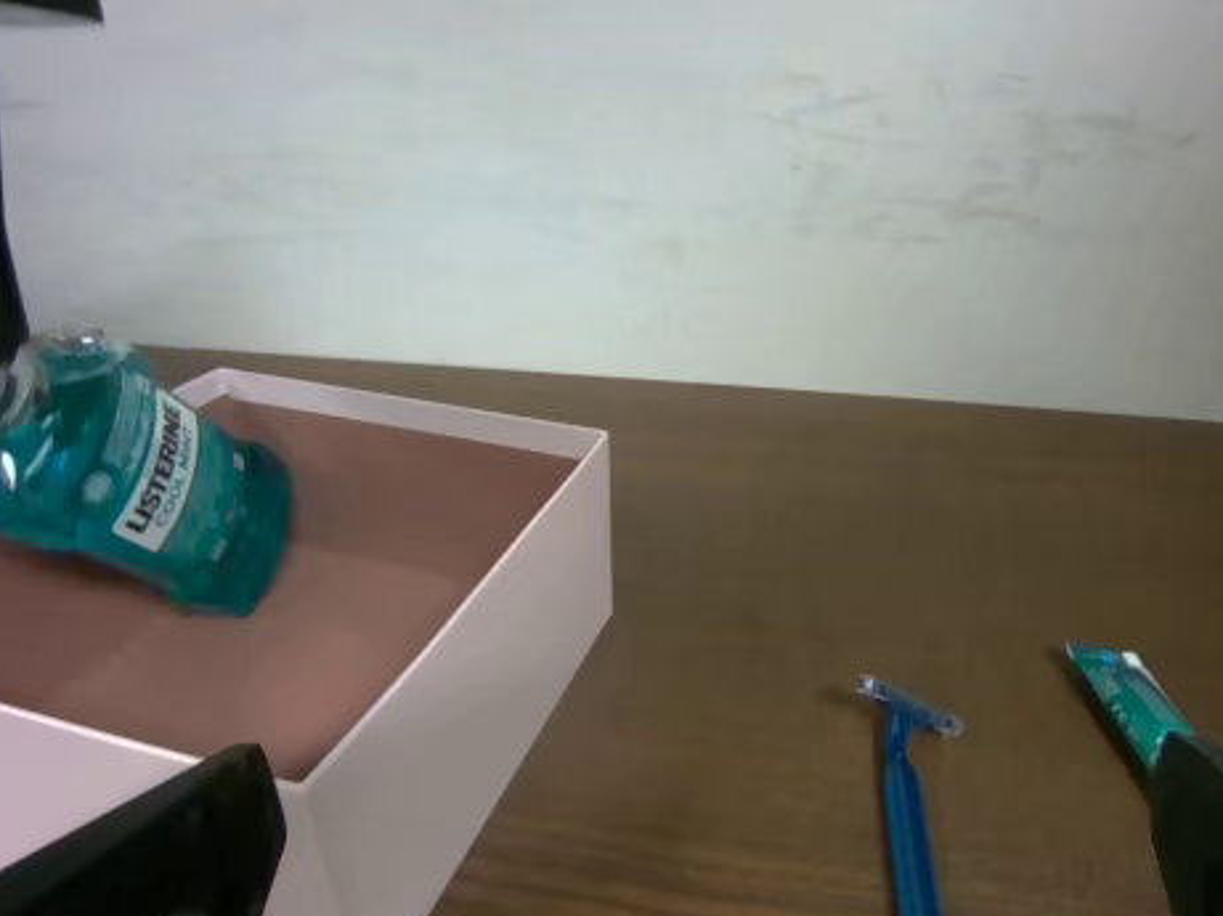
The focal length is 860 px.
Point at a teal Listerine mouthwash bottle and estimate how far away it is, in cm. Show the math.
Pixel: (107, 479)
Edge pixels: (34, 545), (111, 341)
Span in pixels = sqrt((111 - 34)**2 + (545 - 341)**2) = 218 px
Physical span ~ 7.3 cm
Depth = focal length * physical span / span in pixels = 860 * 7.3 / 218 = 28.8 cm
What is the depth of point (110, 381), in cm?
28.4
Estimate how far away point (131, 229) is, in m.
0.62
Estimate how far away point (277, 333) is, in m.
0.65
